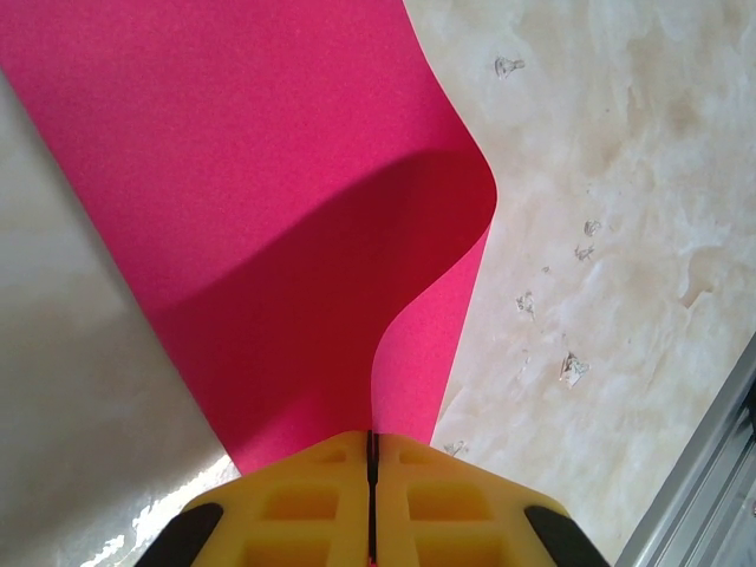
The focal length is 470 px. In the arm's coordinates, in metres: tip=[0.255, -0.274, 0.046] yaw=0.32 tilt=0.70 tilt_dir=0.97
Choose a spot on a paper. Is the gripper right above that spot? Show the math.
Paper: at (272, 201)
Going straight down, the gripper lands at: (305, 414)
Offset right in the picture ≈ -0.009 m
Offset up in the picture ≈ 0.053 m
Picture right, in the arm's axes = (cos(yaw), sin(yaw)) = (cos(0.32), sin(0.32)) = (0.949, 0.315)
Picture up, in the arm's axes = (-sin(yaw), cos(yaw)) = (-0.315, 0.949)
Move = offset right × picture right + offset up × picture up = -0.009 × (0.949, 0.315) + 0.053 × (-0.315, 0.949) = (-0.025, 0.047) m
Target = tip + move = (0.255, -0.274) + (-0.025, 0.047) = (0.230, -0.227) m
Distance to move = √((-0.025)² + 0.047²) = 0.053 m
Lined up (within 0.02 m)? 0.053 ≥ 0.02, so no
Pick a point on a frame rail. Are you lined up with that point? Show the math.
Frame rail: at (710, 495)
Going straight down, the gripper lands at: (305, 414)
Offset right in the picture ≈ 0.255 m
Offset up in the picture ≈ -0.094 m
Picture right, in the arm's axes = (cos(yaw), sin(yaw)) = (cos(0.32), sin(0.32)) = (0.949, 0.315)
Picture up, in the arm's axes = (-sin(yaw), cos(yaw)) = (-0.315, 0.949)
Move = offset right × picture right + offset up × picture up = 0.255 × (0.949, 0.315) + (-0.094) × (-0.315, 0.949) = (0.272, -0.009) m
Target = tip + move = (0.255, -0.274) + (0.272, -0.009) = (0.527, -0.283) m
Distance to move = √(0.272² + (-0.009)²) = 0.272 m
Lined up (within 0.02 m)? 0.272 ≥ 0.02, so no
